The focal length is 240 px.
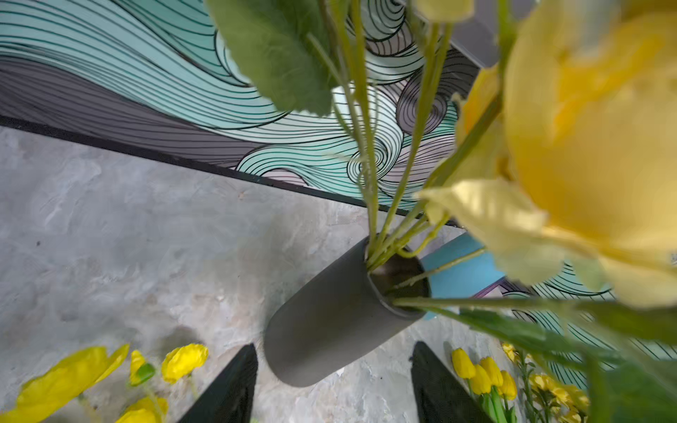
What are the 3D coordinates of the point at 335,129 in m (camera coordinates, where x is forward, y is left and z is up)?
(0.470, -0.002, 0.160)

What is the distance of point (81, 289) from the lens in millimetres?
257

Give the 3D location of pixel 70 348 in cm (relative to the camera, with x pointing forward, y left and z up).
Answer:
(22.9, 25.7, -12.0)

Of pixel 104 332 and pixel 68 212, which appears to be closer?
pixel 104 332

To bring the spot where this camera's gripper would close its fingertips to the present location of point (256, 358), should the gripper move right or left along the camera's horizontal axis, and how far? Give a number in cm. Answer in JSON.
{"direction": "left", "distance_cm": 3.0}

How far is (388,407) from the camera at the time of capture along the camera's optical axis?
0.338 meters

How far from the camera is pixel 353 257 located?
0.190 metres

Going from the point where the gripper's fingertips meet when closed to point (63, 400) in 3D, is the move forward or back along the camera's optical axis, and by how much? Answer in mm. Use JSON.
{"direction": "forward", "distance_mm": 67}

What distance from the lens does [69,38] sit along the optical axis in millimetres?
288

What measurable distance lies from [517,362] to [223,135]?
2.438 ft

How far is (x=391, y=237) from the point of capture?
0.508 ft

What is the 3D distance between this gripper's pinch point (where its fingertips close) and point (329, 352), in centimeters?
13.8

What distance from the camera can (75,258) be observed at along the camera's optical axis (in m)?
0.269

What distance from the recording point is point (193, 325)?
286 millimetres

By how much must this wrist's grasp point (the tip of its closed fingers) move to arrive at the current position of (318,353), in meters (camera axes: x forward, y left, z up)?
(0.129, 0.015, -0.071)

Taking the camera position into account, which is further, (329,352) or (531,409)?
(531,409)

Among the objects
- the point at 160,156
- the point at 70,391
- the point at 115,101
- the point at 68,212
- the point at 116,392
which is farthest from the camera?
the point at 160,156

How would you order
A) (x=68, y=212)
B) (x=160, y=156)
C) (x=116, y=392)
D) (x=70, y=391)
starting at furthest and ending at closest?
(x=160, y=156) > (x=68, y=212) > (x=116, y=392) > (x=70, y=391)

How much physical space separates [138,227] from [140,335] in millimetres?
133

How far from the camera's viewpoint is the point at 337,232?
0.491 m

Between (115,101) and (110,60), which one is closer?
(110,60)

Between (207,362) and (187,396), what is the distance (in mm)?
32

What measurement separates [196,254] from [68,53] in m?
0.283

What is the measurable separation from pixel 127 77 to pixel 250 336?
37.4cm

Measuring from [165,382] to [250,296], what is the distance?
12.0 cm

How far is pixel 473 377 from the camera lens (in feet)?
1.379

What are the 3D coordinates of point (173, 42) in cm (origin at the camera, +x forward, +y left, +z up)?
(31.4, 21.3, 21.6)
